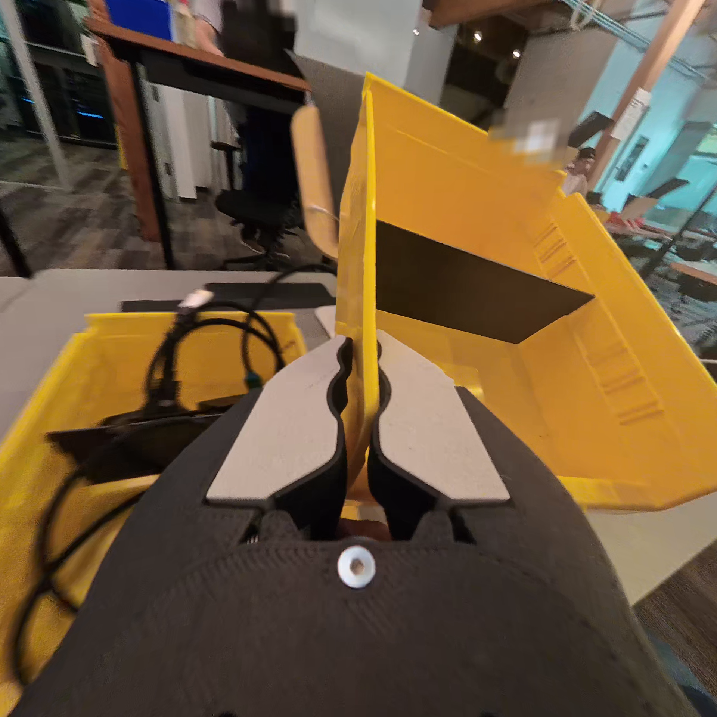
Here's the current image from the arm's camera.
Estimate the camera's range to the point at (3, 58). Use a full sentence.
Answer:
The estimated depth of the point at (3, 58) from the camera is 386.9 cm.
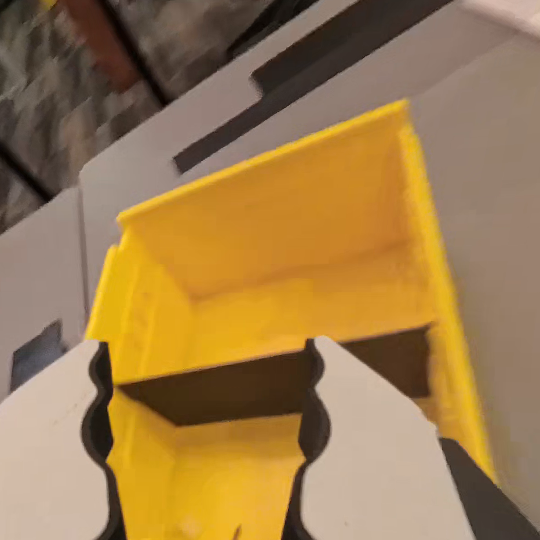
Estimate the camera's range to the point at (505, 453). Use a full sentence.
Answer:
The estimated depth of the point at (505, 453) from the camera is 25.5 cm.
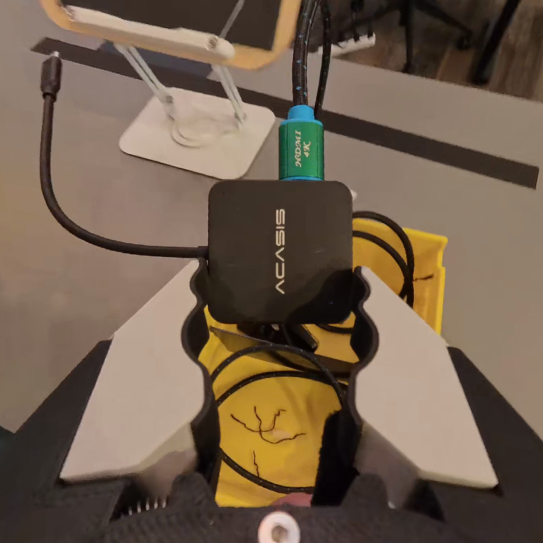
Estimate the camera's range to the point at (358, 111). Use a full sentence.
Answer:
The estimated depth of the point at (358, 111) from the camera is 59.9 cm.
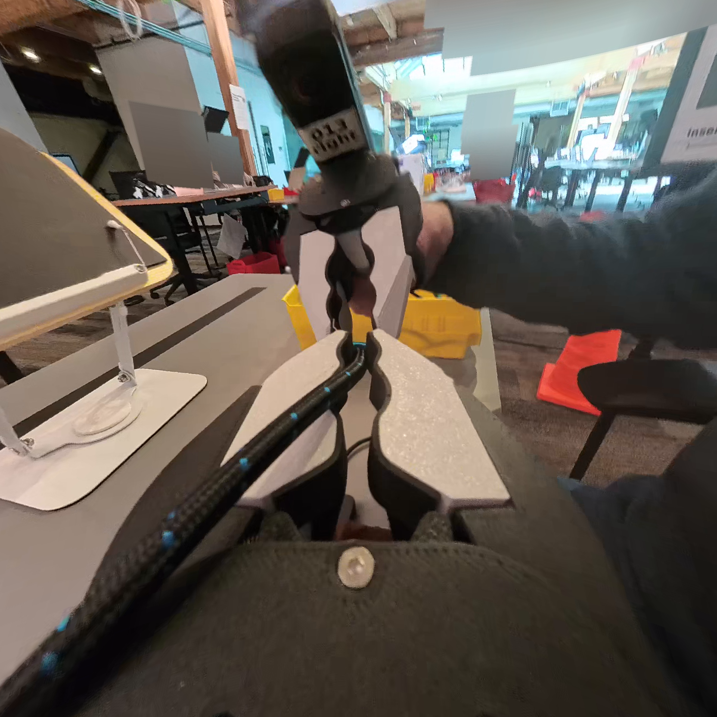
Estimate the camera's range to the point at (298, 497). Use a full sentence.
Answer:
The estimated depth of the point at (298, 497) from the camera is 6.6 cm.
